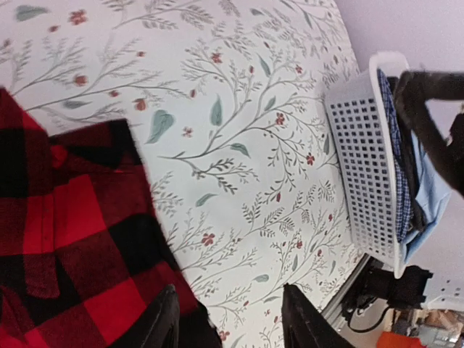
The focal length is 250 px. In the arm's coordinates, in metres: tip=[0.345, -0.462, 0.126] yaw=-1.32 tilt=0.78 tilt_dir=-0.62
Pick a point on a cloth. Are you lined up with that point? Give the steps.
Cloth: at (403, 199)
Spot straight below the gripper: (143, 237)
Gap right in the image ≈ 0.273 m
Gap up in the image ≈ 0.020 m
Image right, in the arm's axes = (cos(yaw), sin(yaw)) = (cos(-1.32), sin(-1.32)) = (0.248, -0.969)
Image up, in the arm's axes = (-sin(yaw), cos(yaw)) = (0.969, 0.248)
Move = gap right * image right + gap up * image up = 0.273 * (0.248, -0.969) + 0.020 * (0.969, 0.248) = (0.087, -0.260) m
Goal = tip + move = (0.345, -0.462) + (0.087, -0.260) = (0.432, -0.722) m
Distance to move = sqrt(0.087^2 + (-0.260)^2) = 0.274 m
Lined up (within 0.02 m)? 0.274 >= 0.02, so no
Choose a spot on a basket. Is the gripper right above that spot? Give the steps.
Basket: at (355, 109)
Spot straight below the gripper: (143, 237)
Gap right in the image ≈ 0.246 m
Gap up in the image ≈ 0.137 m
Image right, in the arm's axes = (cos(yaw), sin(yaw)) = (cos(-1.32), sin(-1.32)) = (0.248, -0.969)
Image up, in the arm's axes = (-sin(yaw), cos(yaw)) = (0.969, 0.248)
Move = gap right * image right + gap up * image up = 0.246 * (0.248, -0.969) + 0.137 * (0.969, 0.248) = (0.194, -0.204) m
Goal = tip + move = (0.345, -0.462) + (0.194, -0.204) = (0.539, -0.666) m
Distance to move = sqrt(0.194^2 + (-0.204)^2) = 0.282 m
Lined up (within 0.02 m)? 0.282 >= 0.02, so no
